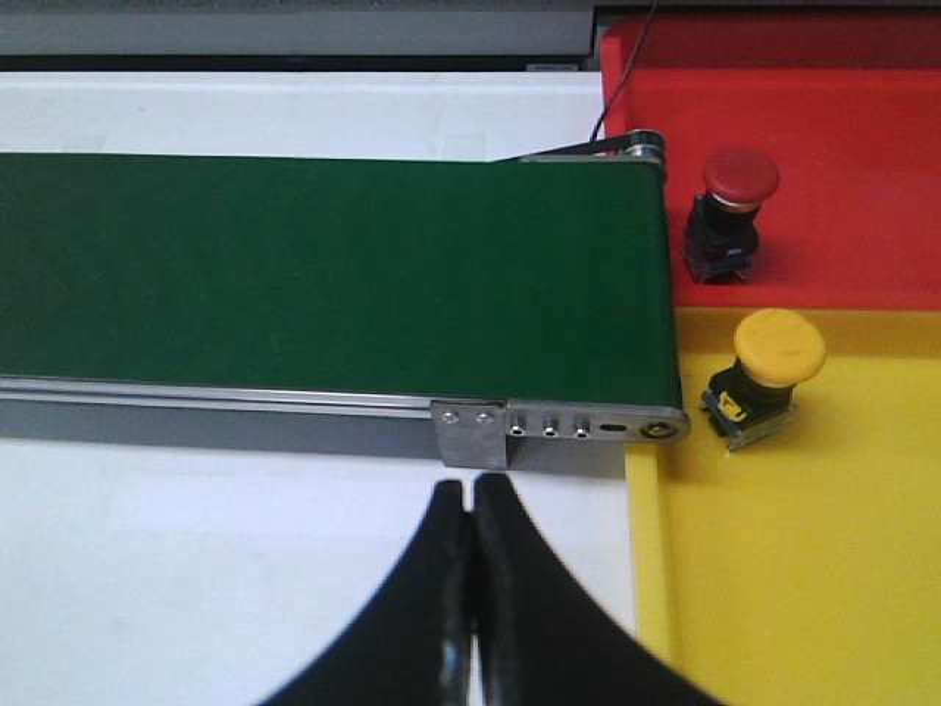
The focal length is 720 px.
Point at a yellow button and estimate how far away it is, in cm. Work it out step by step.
Pixel: (780, 346)
Opposite edges: (742, 365), (817, 328)
Apparent size = √((817 − 742)² + (365 − 328)²) = 84 px
Actual size ≈ 3.8 cm
Distance from the camera = focal length × actual size ÷ apparent size = 720 × 3.8 ÷ 84 = 32.6 cm
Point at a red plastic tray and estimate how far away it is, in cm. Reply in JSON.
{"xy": [834, 91], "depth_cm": 51.6}
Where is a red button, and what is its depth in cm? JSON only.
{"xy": [740, 175], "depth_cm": 37.4}
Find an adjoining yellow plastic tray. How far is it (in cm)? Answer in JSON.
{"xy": [788, 550], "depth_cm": 34.4}
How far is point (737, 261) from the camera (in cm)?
40.9
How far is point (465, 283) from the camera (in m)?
0.36
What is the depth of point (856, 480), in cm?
36.0
